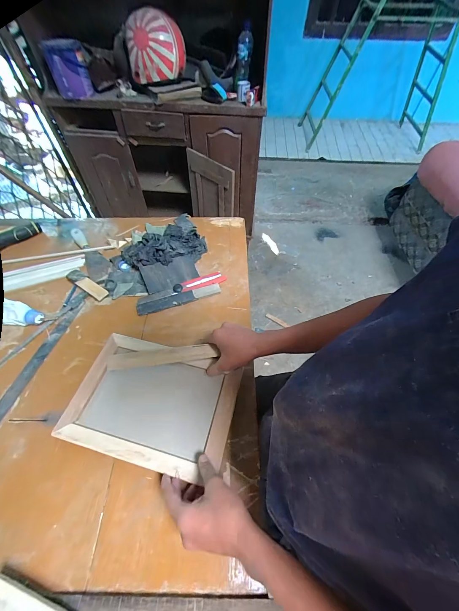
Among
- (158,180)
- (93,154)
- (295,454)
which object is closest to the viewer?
(295,454)

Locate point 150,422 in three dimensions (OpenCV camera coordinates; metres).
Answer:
(-0.143, 0.211, 0.454)

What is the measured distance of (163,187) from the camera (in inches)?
57.67

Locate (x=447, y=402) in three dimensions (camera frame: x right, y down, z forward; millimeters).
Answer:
(118, 52, 135)

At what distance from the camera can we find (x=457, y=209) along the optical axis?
4.098 ft

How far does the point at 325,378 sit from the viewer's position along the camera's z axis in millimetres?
247

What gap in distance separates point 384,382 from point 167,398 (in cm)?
40.1

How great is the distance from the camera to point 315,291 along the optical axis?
5.465 feet

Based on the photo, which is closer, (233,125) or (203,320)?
(203,320)

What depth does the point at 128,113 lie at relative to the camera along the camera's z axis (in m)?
1.075

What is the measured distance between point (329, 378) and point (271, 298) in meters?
1.390

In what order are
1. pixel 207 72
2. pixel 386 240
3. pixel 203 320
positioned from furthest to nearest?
pixel 386 240 > pixel 207 72 > pixel 203 320

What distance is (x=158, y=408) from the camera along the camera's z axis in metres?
0.471

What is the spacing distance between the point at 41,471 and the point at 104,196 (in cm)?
140.4

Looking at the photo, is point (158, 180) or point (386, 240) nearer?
point (158, 180)

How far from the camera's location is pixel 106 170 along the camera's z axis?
1.298 metres

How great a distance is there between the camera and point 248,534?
0.944 feet

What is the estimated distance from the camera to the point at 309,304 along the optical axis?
1617 millimetres

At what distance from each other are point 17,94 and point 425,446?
190.6 centimetres

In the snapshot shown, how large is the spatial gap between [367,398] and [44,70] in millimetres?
1564

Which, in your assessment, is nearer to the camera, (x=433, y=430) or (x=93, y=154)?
(x=433, y=430)

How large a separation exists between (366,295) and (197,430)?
1.557 meters

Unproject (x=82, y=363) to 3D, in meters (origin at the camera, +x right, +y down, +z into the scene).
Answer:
(-0.304, 0.121, 0.518)
